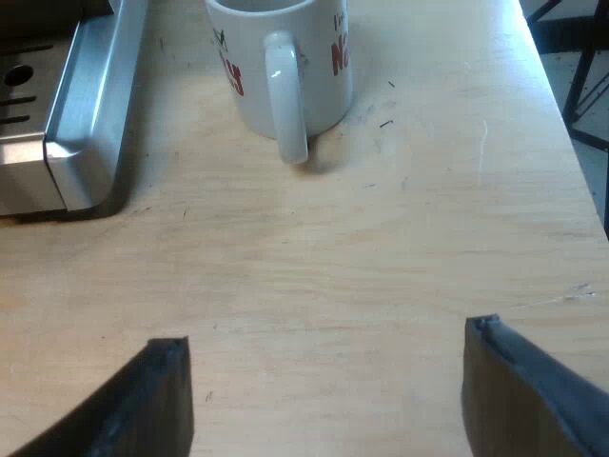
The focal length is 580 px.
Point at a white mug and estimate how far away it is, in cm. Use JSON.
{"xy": [281, 63], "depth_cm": 29.8}
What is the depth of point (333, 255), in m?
0.324
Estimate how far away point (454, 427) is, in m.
0.265
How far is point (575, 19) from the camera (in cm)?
142.3
